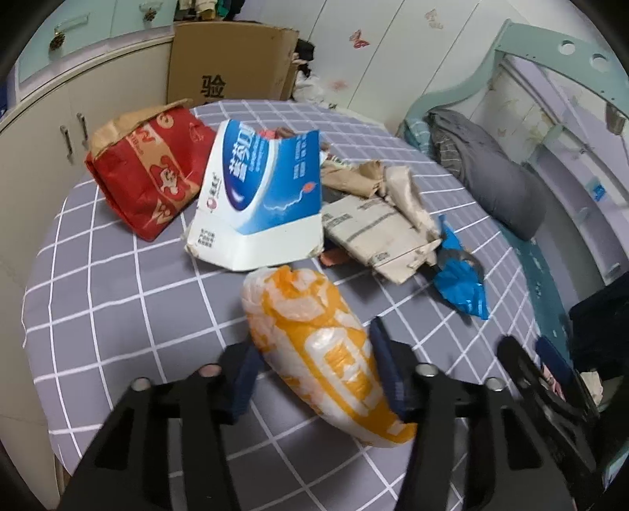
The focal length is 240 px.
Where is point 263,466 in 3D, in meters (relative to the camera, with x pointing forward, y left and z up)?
(0.087, 0.026, -0.102)

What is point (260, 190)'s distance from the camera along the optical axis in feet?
0.538

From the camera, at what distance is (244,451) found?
8.9 centimetres

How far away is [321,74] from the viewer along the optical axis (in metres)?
1.183

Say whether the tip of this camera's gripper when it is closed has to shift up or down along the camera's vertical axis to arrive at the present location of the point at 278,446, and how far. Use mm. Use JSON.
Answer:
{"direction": "down", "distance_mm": 58}

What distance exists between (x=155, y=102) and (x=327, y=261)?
3.406 ft

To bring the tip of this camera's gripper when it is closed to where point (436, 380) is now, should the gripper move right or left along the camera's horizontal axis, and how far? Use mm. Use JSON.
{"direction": "right", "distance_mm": 40}

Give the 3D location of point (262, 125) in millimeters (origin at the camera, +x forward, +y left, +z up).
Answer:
(260, 66, 169)

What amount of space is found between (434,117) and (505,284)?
1415 mm

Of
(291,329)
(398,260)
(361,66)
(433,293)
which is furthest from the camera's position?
(361,66)

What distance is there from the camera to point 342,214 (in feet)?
0.562

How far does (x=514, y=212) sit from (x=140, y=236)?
154.2 cm

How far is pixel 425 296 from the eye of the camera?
7.22 inches

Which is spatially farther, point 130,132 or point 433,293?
point 433,293

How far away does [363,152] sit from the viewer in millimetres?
294

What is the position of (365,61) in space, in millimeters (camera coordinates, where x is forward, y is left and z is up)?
(1080, -300, 1235)

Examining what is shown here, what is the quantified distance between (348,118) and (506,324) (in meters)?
0.386

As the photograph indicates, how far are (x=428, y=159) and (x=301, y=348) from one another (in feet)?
1.357

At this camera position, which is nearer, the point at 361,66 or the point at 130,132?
the point at 130,132

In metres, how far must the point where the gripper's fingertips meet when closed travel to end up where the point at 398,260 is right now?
0.067

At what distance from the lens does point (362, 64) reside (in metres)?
1.101

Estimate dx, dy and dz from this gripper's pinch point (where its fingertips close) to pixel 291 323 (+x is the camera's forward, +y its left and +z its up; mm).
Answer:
(-40, 9, 11)

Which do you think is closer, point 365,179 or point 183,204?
point 183,204

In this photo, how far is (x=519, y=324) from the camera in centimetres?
21.2

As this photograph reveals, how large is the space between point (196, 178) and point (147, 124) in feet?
0.196

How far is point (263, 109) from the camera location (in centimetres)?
29.1

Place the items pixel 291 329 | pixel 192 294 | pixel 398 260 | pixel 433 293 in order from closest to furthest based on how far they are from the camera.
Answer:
pixel 291 329 < pixel 192 294 < pixel 398 260 < pixel 433 293
